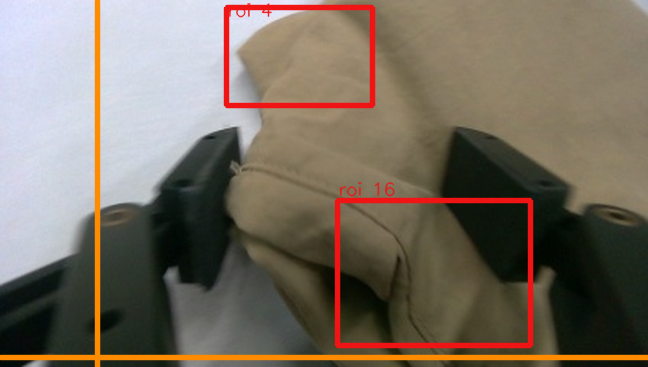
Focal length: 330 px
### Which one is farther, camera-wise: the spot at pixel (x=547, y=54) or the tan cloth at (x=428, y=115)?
spot at pixel (x=547, y=54)

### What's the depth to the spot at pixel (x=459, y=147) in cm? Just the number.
10.3

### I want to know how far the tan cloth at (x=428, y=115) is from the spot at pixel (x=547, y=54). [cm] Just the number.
7.5

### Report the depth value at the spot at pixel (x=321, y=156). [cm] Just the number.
9.1

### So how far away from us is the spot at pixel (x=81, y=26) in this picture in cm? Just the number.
12.2

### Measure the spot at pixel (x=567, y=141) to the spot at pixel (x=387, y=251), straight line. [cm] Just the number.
10.1

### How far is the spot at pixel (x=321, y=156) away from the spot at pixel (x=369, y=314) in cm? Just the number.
4.5

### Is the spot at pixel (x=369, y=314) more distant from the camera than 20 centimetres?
no

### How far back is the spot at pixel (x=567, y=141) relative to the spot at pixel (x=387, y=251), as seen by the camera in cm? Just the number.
4.9

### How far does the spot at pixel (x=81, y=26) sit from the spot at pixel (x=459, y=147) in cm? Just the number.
14.1

